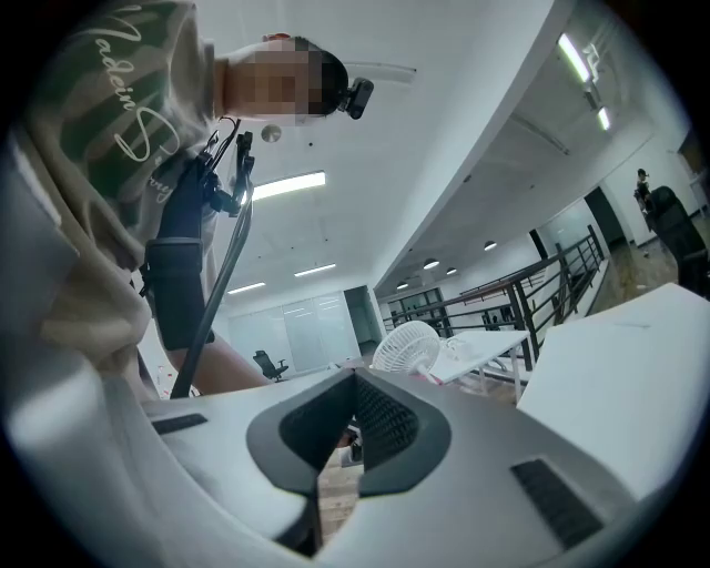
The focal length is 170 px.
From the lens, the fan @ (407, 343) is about 0.9ft away.
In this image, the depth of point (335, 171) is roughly 8.4ft.
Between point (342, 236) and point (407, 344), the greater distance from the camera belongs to point (342, 236).
